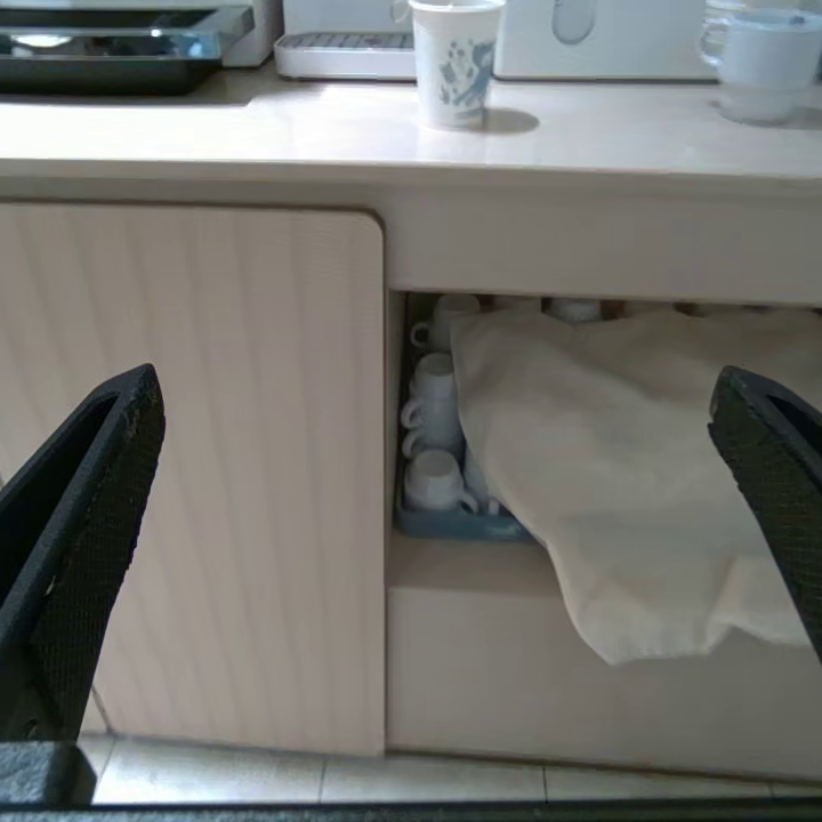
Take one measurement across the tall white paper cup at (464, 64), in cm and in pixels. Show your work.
Actual span ≈ 6.1 cm
Opposite edges: (416, 64), (493, 64)
Span in the image = 493 - 416 = 77 px
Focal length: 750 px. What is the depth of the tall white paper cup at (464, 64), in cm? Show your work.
Distance from the camera = focal length * actual span / span in the image = 750 * 6.1 / 77 = 59.4 cm
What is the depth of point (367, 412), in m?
0.677
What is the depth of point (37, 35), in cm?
65.3
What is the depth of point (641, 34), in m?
0.696
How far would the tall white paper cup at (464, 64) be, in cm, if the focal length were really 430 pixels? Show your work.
Distance from the camera = focal length * actual span / span in the image = 430 * 6.1 / 77 = 34.1 cm
